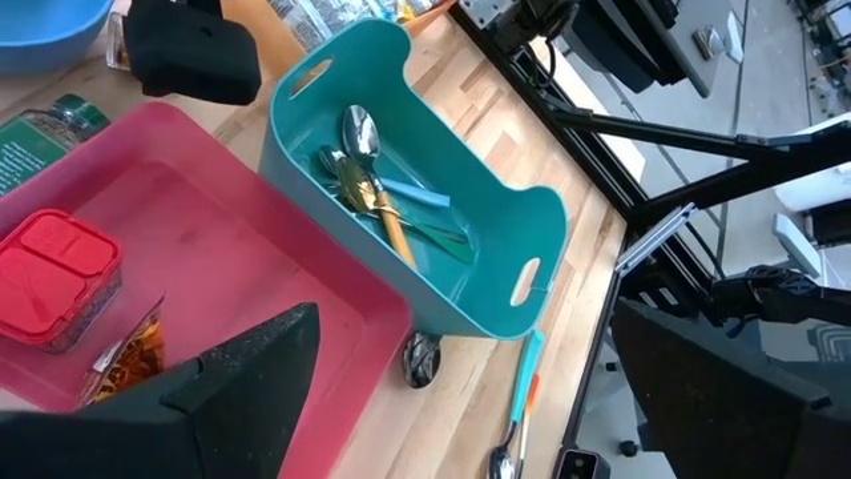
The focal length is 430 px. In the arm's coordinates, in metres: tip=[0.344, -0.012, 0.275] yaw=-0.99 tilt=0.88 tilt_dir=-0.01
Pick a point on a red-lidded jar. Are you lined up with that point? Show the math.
Red-lidded jar: pixel (60, 258)
Where the gripper would land if it went straight down: (237, 374)
Error right in the image ≈ -0.113 m
Error up in the image ≈ 0.052 m
Image right, in the arm's axes = (cos(yaw), sin(yaw)) = (cos(-0.99), sin(-0.99)) = (0.549, -0.836)
Image up, in the arm's axes = (-sin(yaw), cos(yaw)) = (0.836, 0.549)
Move = error right × image right + error up × image up = -0.113 × (0.549, -0.836) + 0.052 × (0.836, 0.549) = (-0.019, 0.123) m
New position = tip + move = (0.344, -0.012) + (-0.019, 0.123) = (0.325, 0.111) m
Length of the move = √((-0.019)² + 0.123²) = 0.124 m
Lined up (within 0.02 m)? 0.124 ≥ 0.02, so no
